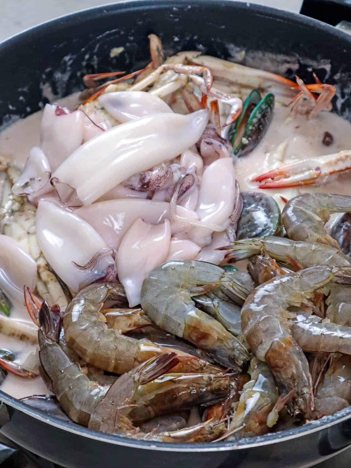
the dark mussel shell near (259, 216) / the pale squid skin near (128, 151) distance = 0.122 m
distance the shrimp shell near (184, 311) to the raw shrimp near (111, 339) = 0.055 m
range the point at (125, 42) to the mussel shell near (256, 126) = 0.145 m
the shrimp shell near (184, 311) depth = 0.539 m
